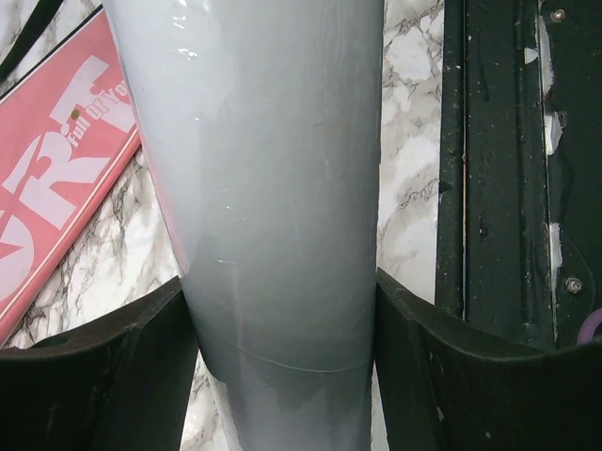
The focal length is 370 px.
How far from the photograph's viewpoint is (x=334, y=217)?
85mm

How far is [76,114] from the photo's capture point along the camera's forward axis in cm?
38.5

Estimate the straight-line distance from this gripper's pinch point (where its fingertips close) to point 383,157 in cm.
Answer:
21.5

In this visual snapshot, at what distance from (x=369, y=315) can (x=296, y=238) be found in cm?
4.1

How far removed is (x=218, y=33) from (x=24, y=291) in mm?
389

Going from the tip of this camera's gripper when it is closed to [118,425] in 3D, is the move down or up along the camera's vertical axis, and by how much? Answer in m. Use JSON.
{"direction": "down", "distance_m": 0.022}

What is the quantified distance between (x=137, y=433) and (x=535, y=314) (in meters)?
0.29

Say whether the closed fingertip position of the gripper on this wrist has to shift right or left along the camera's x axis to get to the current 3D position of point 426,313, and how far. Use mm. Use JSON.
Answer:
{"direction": "right", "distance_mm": 38}

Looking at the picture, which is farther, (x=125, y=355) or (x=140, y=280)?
(x=140, y=280)

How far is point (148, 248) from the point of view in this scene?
35.2 centimetres

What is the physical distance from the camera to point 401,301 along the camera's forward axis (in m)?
0.11

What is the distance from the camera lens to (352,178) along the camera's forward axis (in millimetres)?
84

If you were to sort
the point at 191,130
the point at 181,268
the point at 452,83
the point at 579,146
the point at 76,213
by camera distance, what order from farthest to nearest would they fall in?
the point at 76,213 → the point at 452,83 → the point at 579,146 → the point at 181,268 → the point at 191,130

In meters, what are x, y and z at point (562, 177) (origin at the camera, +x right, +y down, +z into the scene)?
(0.211, -0.043, 0.297)

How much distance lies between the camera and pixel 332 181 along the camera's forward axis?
0.08 meters

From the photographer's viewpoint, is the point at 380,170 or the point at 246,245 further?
the point at 380,170

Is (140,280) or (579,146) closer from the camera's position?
(579,146)

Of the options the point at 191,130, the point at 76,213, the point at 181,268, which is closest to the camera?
the point at 191,130

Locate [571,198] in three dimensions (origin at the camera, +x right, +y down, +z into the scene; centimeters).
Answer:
(21.5, -2.5, 29.2)

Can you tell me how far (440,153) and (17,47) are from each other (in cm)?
50.5

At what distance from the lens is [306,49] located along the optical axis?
0.07 meters

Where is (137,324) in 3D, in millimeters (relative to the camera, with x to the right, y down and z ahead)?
(-40, 23, 87)

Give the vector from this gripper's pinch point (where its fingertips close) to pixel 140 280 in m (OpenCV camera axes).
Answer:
(-0.148, 0.029, 0.197)

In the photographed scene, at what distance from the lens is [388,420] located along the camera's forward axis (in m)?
0.11

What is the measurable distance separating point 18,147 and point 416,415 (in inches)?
18.61

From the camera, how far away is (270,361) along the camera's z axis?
100mm
